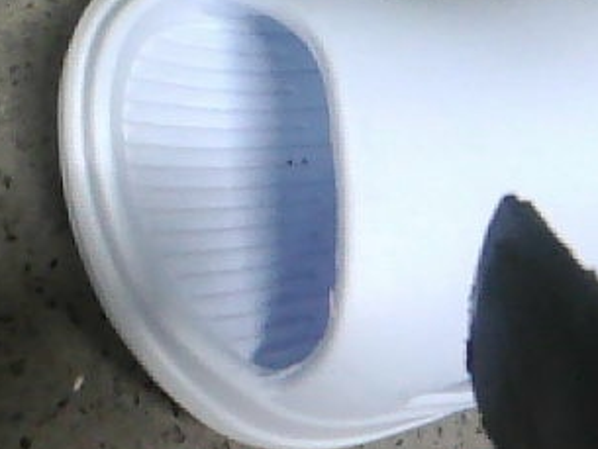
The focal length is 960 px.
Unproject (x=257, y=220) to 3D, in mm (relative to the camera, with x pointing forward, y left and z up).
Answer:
(198, 8, 1)

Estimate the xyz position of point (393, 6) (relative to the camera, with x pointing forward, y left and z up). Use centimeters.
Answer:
(19.9, -2.0, 4.5)

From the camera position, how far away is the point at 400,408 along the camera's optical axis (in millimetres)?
210

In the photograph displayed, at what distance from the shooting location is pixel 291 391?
0.625ft

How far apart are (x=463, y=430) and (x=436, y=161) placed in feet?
0.291

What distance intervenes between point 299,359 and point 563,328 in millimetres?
102

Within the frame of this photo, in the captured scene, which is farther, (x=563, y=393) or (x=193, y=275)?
(x=193, y=275)

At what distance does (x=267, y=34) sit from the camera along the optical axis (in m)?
0.195

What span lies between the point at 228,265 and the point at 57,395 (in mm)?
41

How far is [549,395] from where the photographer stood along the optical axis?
9.6 cm

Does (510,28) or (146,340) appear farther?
(510,28)

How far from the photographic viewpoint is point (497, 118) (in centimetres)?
19.9

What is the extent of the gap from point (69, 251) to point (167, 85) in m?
0.039

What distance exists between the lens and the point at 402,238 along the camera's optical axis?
191 millimetres

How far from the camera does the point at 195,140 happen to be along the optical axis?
0.622ft

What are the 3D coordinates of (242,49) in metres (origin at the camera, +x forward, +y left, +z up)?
(0.198, 0.012, 0.036)

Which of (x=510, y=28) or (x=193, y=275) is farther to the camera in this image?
(x=510, y=28)

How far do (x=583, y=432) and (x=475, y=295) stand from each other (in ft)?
0.085

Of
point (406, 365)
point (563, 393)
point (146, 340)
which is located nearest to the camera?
point (563, 393)

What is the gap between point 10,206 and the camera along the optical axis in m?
0.186

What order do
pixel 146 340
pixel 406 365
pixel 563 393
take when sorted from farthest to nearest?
pixel 406 365
pixel 146 340
pixel 563 393

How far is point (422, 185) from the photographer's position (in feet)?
0.632
